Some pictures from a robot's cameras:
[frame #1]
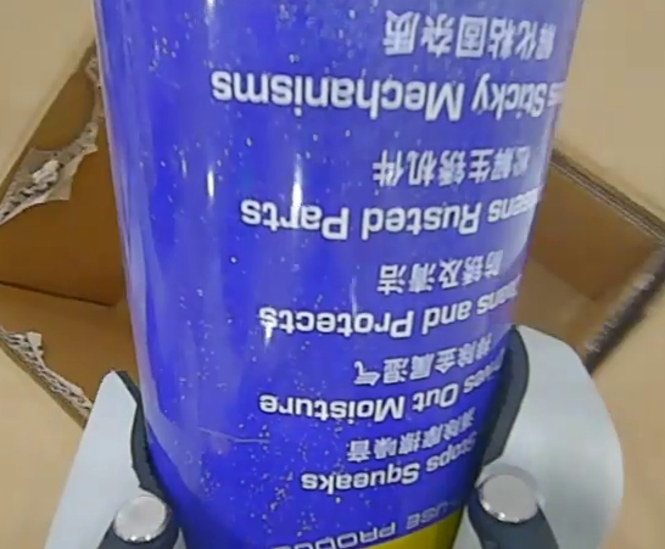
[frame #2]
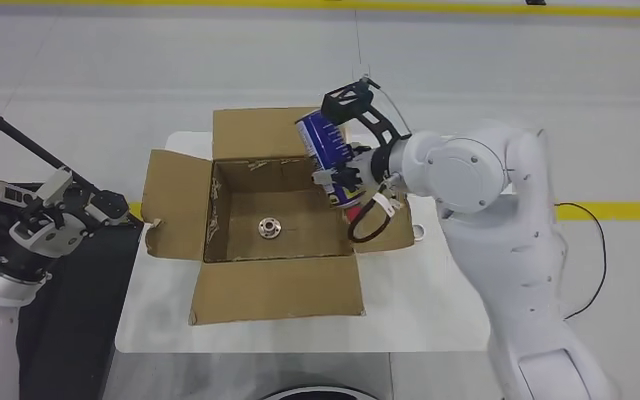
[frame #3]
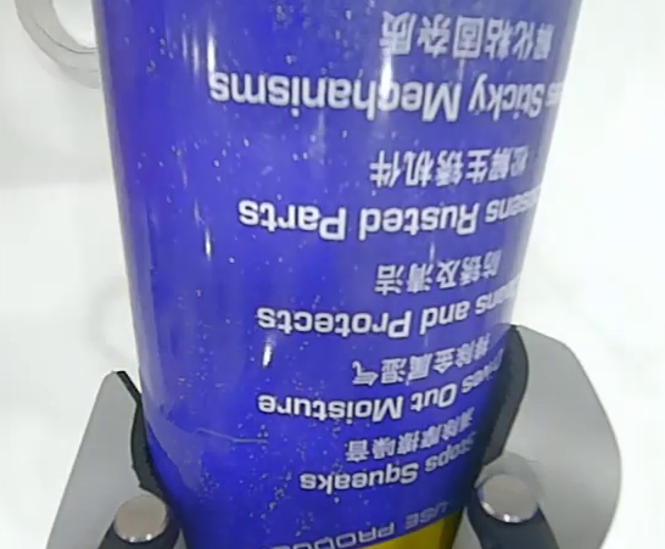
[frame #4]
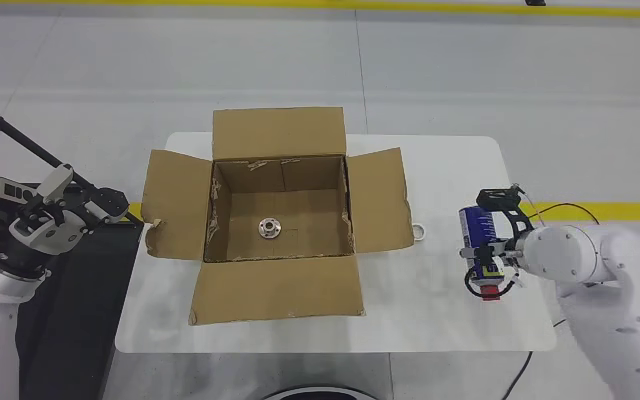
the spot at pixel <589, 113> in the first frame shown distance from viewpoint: 9.4 inches.
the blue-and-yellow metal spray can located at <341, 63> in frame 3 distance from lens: 2.5 inches.
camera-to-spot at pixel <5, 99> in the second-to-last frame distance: 9.3 inches.
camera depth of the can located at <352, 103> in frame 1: 2.5 inches.
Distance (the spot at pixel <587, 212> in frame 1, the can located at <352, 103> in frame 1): 8.9 inches.
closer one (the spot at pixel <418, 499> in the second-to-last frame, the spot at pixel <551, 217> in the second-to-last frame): The spot at pixel <418, 499> in the second-to-last frame.
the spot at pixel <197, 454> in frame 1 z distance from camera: 3.4 inches.
